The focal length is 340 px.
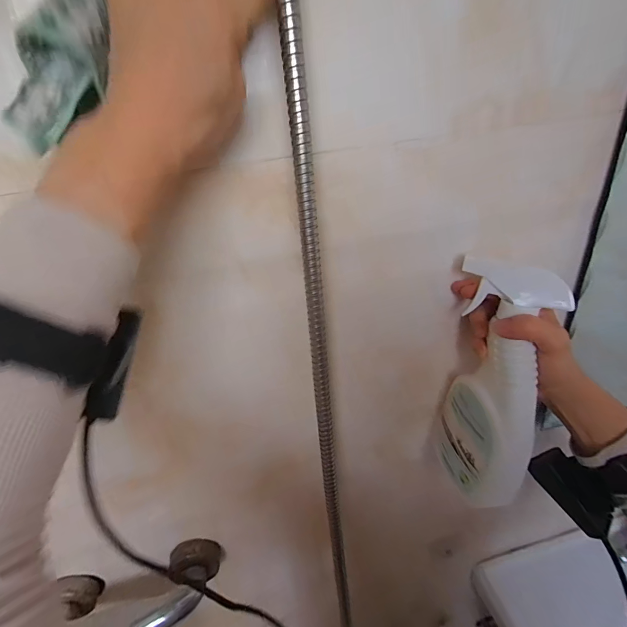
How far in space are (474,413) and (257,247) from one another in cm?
25.7

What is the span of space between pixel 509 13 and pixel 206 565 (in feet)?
2.00

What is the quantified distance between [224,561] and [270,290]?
0.39 meters

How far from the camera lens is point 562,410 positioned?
0.31m

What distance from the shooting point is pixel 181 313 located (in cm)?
28.5

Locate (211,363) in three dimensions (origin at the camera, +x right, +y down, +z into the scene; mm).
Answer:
(-92, 45, 310)

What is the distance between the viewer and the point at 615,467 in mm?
286

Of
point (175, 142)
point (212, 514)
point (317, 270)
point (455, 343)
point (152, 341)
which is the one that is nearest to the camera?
point (175, 142)

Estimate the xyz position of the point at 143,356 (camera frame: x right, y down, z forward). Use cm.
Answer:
(-14.7, 3.7, 29.6)

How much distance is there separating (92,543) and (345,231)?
18.46 inches

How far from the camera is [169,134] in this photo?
168mm

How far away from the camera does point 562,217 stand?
13.02 inches

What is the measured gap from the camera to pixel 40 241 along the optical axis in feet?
0.47

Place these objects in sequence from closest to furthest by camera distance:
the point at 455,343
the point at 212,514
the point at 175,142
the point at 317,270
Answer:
the point at 175,142, the point at 317,270, the point at 455,343, the point at 212,514

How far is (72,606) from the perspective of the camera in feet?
1.26

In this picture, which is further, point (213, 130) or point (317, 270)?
point (317, 270)

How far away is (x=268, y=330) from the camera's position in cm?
31.2

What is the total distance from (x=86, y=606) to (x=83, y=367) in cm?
42.6

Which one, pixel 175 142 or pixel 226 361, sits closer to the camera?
pixel 175 142

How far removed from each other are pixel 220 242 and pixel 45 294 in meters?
0.14

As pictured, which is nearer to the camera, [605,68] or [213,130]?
[213,130]

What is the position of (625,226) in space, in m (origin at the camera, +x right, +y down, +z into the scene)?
(0.938, -0.263, 1.034)

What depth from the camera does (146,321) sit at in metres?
0.28
